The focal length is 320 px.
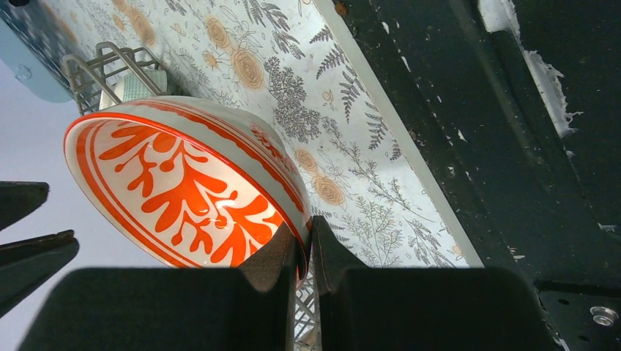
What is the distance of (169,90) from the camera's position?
0.417 metres

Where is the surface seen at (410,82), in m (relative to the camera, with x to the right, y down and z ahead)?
(0.065, -0.064, 0.206)

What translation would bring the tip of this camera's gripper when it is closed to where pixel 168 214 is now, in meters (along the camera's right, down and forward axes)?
(-0.080, 0.002, 0.030)

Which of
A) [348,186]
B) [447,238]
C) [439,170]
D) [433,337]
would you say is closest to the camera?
[433,337]

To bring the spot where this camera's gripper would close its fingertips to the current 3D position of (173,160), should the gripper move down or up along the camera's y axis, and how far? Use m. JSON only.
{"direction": "up", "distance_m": 0.029}

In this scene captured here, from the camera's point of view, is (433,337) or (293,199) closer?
(433,337)

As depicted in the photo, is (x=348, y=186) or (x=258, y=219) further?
(x=348, y=186)

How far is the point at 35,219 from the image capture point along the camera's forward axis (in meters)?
0.644

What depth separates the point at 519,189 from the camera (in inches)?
7.94

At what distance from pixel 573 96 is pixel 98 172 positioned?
0.231 meters

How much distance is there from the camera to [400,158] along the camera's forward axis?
0.248m

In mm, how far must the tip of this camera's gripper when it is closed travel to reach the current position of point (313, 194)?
214

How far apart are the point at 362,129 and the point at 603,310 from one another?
0.694ft

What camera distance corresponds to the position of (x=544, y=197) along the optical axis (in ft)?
0.640

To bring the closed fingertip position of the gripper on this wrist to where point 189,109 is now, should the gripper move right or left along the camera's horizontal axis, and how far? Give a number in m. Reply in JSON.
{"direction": "left", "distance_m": 0.042}

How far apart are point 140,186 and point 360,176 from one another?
0.185 metres

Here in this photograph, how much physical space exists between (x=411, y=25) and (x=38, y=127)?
0.810 m

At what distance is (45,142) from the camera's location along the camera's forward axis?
673 mm

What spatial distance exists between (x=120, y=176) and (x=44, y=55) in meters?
0.742

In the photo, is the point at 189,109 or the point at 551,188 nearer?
the point at 189,109

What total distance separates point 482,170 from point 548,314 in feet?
0.453

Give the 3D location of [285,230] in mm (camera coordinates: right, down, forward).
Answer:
(-10, 19, 117)

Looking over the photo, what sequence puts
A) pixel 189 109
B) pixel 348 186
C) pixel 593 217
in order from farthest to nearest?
pixel 348 186, pixel 593 217, pixel 189 109

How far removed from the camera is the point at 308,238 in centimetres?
12.0

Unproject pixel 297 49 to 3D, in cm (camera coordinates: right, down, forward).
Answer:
(-1.1, -10.1, 24.4)

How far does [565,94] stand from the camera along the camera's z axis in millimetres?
153

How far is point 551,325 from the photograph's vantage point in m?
0.250
